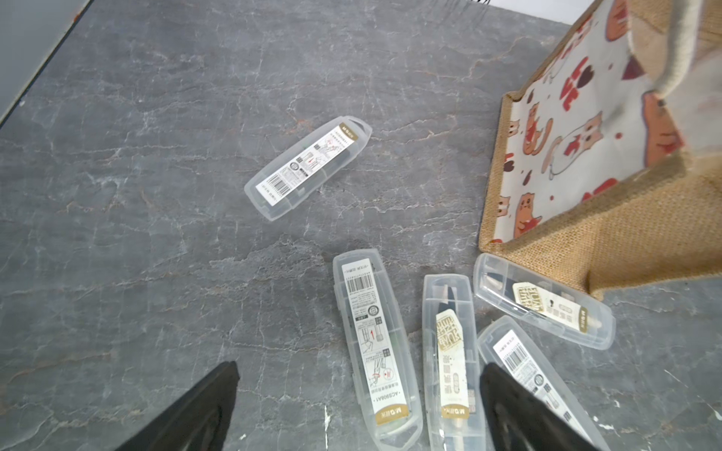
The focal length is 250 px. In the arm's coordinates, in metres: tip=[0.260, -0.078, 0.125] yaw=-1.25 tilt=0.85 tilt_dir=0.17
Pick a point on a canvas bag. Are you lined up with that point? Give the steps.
Canvas bag: at (602, 209)
Where the gripper would land if lowered straight down: (335, 349)
Gap right in the picture ≈ 0.155 m
Gap up in the picture ≈ 0.078 m
Picture right, in the arm's axes = (cos(yaw), sin(yaw)) = (cos(-1.25), sin(-1.25)) = (0.315, -0.949)
Picture up, in the arm's axes = (-sin(yaw), cos(yaw)) = (0.949, 0.315)
Move = gap right · picture right + gap up · picture up = 0.155 · (0.315, -0.949) + 0.078 · (0.949, 0.315) = (0.123, -0.123) m
Goal = tip + move = (0.260, -0.078) + (0.123, -0.123) = (0.383, -0.201) m
Length of the move = √(0.123² + (-0.123)²) = 0.174 m
Lined up (within 0.02 m)? 0.174 ≥ 0.02, so no
